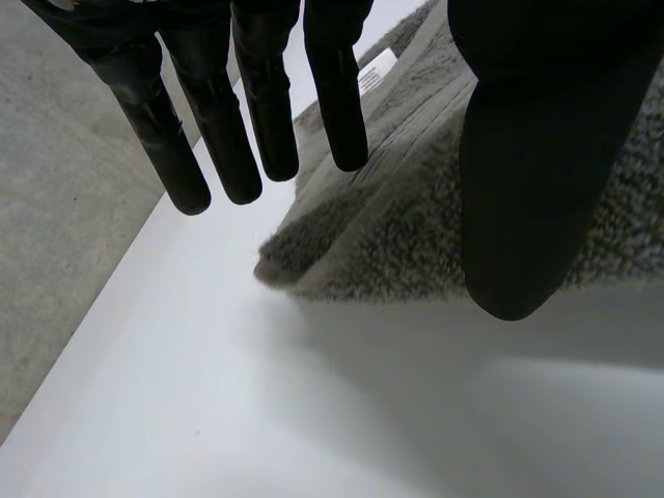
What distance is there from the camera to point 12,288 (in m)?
0.496

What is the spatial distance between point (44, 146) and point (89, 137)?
0.054 meters

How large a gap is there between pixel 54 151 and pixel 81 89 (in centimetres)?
8.9

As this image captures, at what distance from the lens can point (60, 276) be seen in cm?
52.6

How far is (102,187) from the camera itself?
1.809 ft

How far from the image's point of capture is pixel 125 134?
22.19 inches

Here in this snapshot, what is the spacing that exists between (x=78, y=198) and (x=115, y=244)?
0.076 metres

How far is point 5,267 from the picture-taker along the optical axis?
489 mm

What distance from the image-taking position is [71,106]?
1.696ft

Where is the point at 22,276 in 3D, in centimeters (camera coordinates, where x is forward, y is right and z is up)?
(50.1, -38.6, -3.0)

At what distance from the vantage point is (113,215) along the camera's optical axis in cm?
56.3

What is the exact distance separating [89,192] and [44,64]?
159mm

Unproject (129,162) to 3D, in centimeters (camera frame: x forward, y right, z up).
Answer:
(57.0, -28.7, 12.7)

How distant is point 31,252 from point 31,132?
14.8 cm

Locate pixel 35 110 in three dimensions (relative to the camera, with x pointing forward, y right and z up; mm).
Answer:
(493, -363, 174)

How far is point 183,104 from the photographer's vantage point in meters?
0.613

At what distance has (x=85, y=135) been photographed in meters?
0.531
